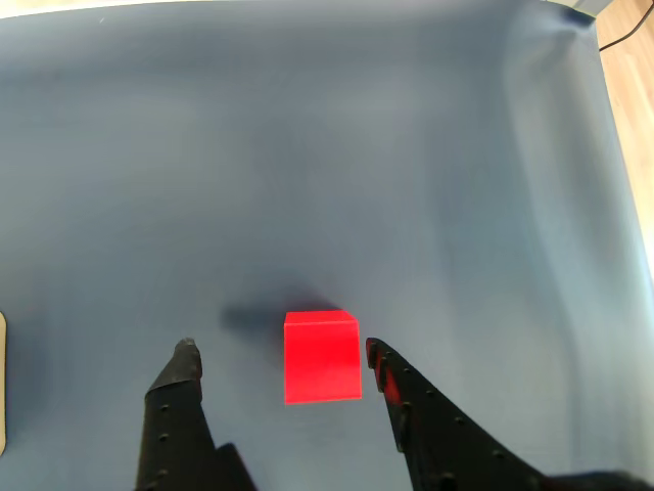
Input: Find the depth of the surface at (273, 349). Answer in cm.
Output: That's 19 cm.
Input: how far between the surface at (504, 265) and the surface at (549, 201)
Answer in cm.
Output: Estimated: 5 cm.
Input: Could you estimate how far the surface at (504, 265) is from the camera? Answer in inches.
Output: I'd estimate 9 in.
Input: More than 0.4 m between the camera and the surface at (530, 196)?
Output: No.
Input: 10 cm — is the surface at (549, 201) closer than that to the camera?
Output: No.
